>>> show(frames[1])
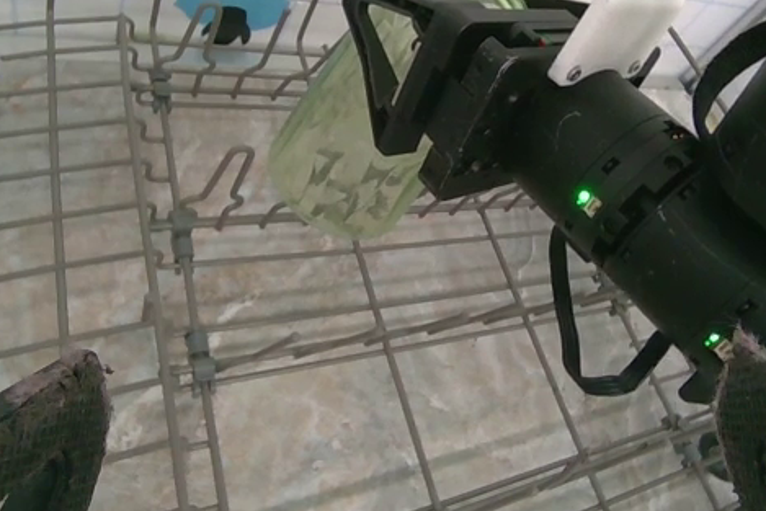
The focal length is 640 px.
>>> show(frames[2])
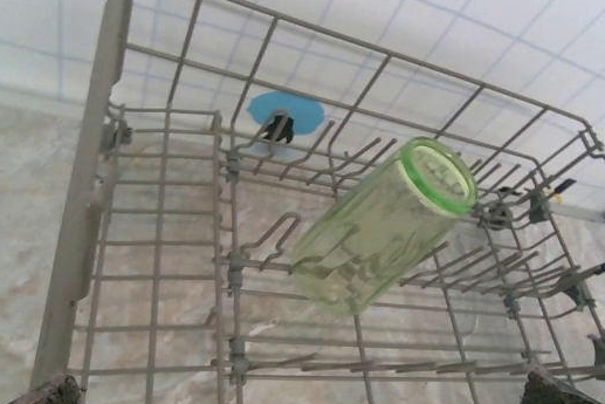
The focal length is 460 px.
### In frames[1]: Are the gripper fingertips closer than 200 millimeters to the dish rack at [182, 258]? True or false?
false

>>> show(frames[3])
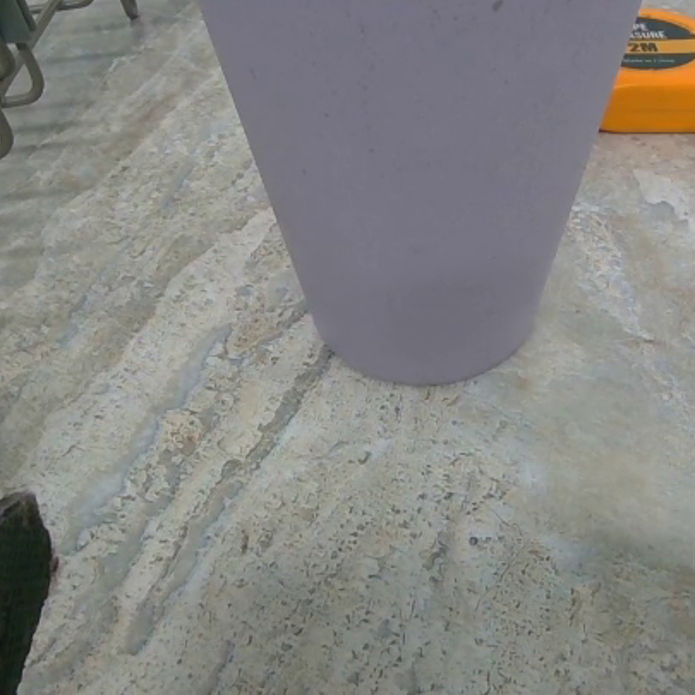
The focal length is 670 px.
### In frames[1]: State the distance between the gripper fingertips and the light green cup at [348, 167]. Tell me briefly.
The light green cup at [348, 167] is 227 millimeters away.

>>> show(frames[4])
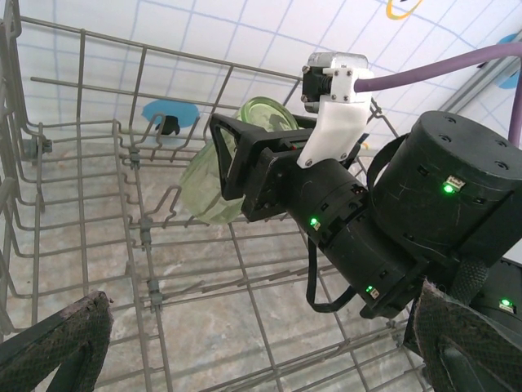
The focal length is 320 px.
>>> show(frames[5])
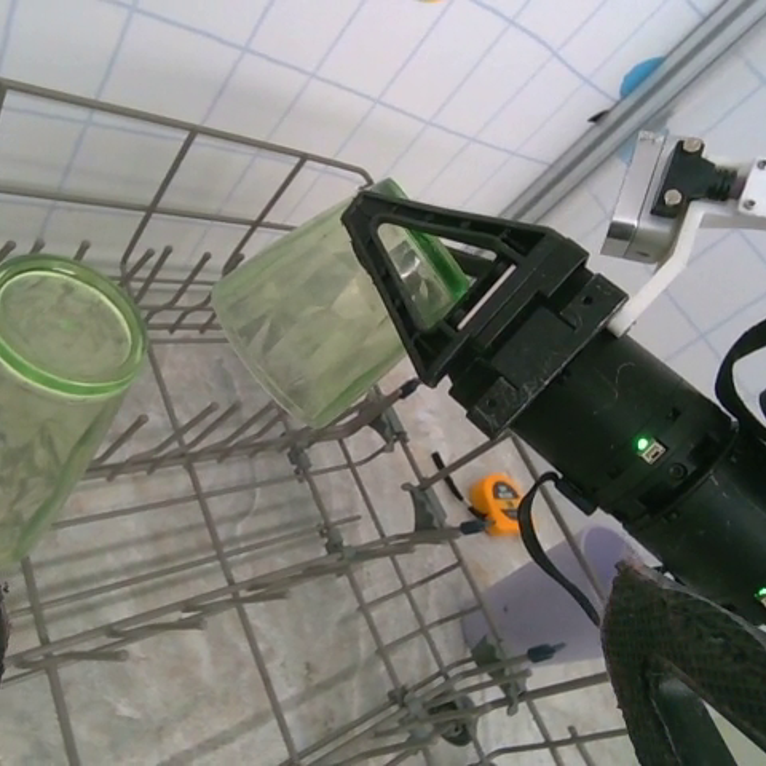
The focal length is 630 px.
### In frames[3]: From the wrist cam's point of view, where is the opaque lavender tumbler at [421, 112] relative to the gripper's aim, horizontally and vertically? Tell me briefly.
The offset is 7 millimeters right and 52 millimeters up.

